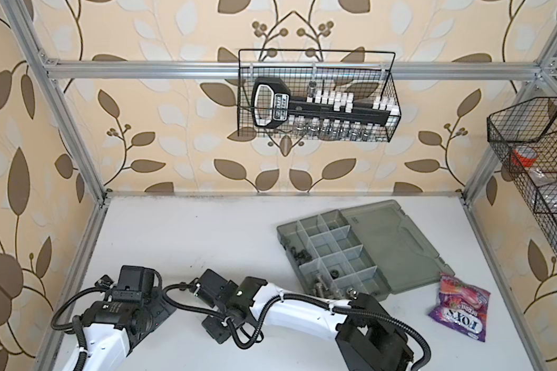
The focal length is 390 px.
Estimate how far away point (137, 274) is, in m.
0.656
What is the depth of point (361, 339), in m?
0.558
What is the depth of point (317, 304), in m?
0.610
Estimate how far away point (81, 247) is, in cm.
116.6
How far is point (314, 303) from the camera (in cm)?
61.3
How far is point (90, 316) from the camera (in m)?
0.576
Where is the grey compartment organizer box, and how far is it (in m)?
(377, 245), 1.098 m
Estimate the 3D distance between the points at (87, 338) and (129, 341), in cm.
6.1
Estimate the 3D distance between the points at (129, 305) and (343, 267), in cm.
61.8
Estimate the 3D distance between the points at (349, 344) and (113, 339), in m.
0.329
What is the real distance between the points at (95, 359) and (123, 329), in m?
0.060
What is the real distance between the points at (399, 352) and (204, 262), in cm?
60.2
